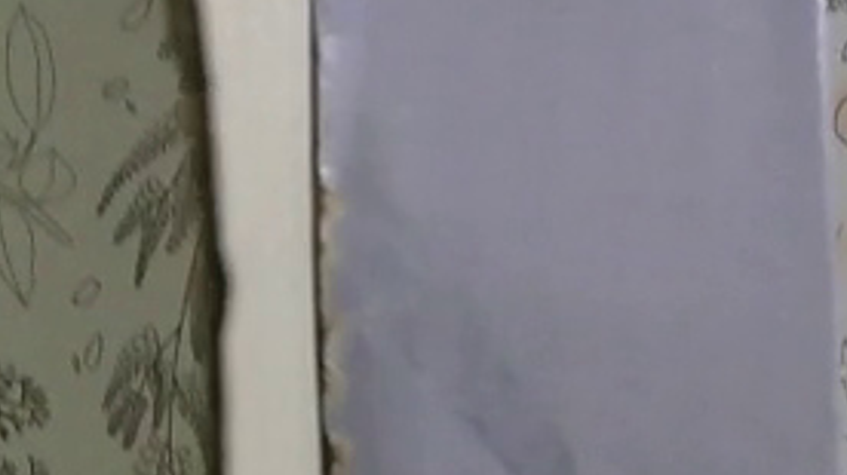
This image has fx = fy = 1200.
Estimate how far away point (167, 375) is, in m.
0.20
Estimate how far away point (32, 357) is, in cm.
20.1
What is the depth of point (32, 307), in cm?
20.1
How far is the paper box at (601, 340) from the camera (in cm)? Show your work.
True size ≈ 2.4 cm
Edges: (328, 348), (828, 334)
Size in pixels = √((828 − 328)² + (348 − 334)²) = 500 px
Depth = focal length × true size / size in pixels = 1200 × 2.4 / 500 = 5.8 cm
